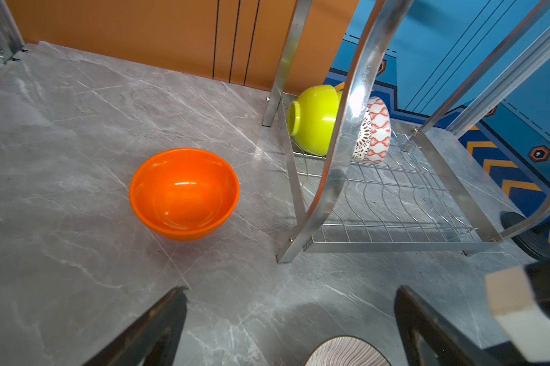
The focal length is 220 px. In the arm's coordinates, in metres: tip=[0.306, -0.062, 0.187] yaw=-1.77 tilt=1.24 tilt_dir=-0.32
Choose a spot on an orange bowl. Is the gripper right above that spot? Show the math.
Orange bowl: pixel (184, 186)
Spot straight below the gripper: (233, 348)
Error right in the picture: about -0.093 m
Error up in the picture: about 0.149 m
Picture right, in the arm's axes = (cos(yaw), sin(yaw)) = (cos(-1.77), sin(-1.77)) = (-0.198, -0.980)
Picture up, in the arm's axes = (-sin(yaw), cos(yaw)) = (0.980, -0.198)
Move = error right * picture right + error up * picture up = -0.093 * (-0.198, -0.980) + 0.149 * (0.980, -0.198) = (0.164, 0.062) m
New position = tip + move = (0.306, -0.062) + (0.164, 0.062) = (0.470, 0.000) m
Distance to move = sqrt(0.164^2 + 0.062^2) = 0.175 m
Lined up (within 0.02 m)? 0.175 >= 0.02, so no
